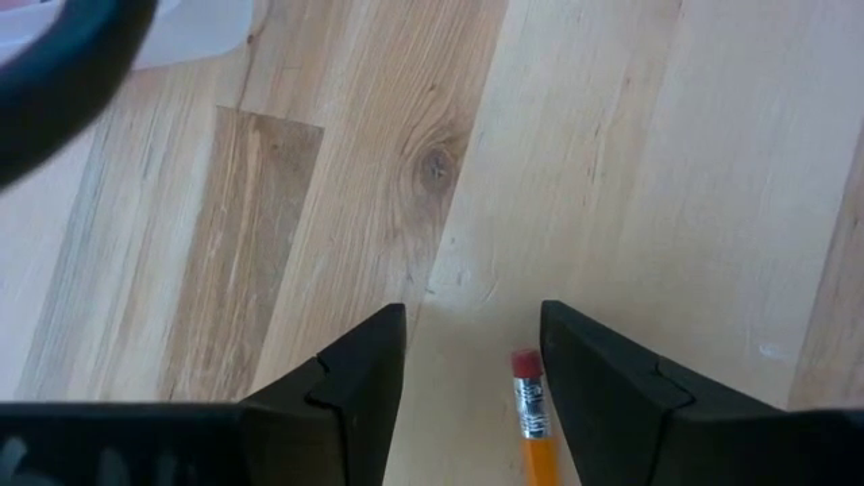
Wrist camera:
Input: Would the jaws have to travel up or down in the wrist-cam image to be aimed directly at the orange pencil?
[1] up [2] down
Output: 2
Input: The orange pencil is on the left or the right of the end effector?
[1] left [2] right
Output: 2
